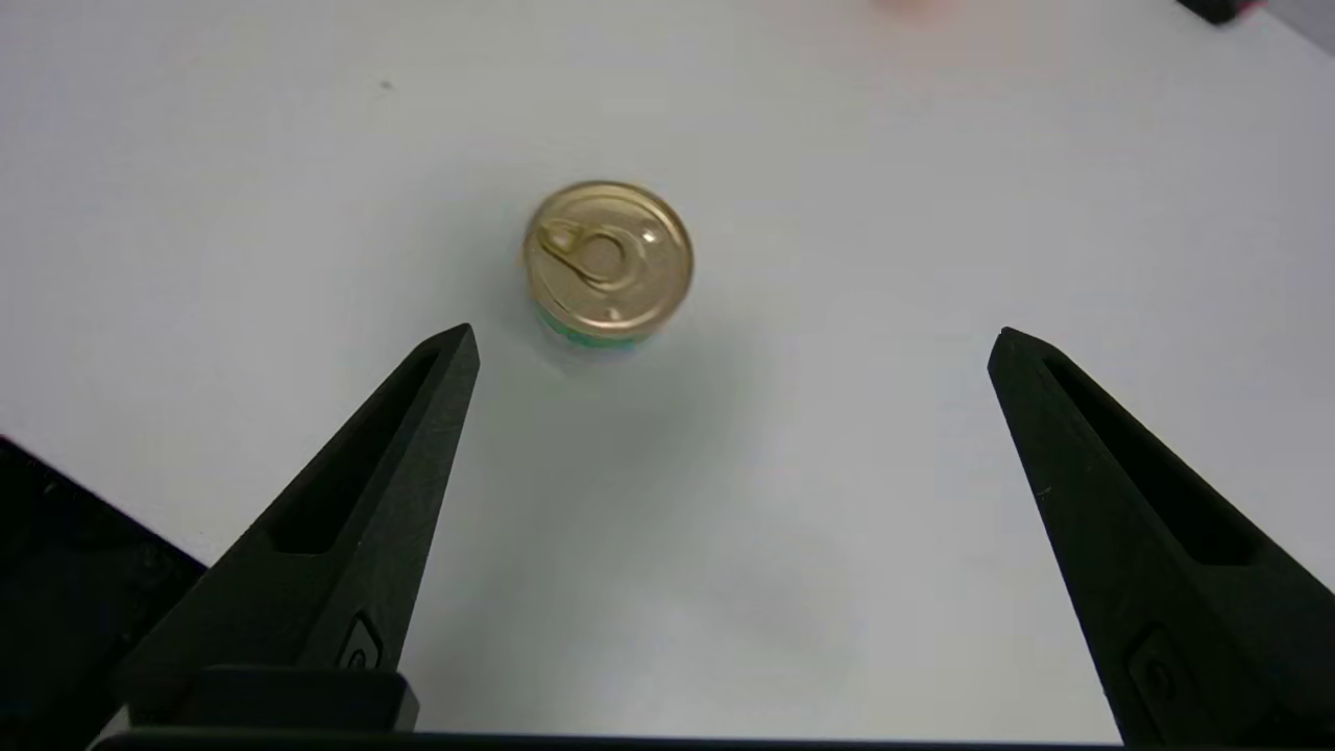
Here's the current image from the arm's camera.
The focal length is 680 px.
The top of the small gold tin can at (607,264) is 3.7 cm above the table.
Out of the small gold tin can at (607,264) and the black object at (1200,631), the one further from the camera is the small gold tin can.
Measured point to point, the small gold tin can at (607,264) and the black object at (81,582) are 21.3 cm apart.
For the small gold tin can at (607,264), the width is 6.4 cm.
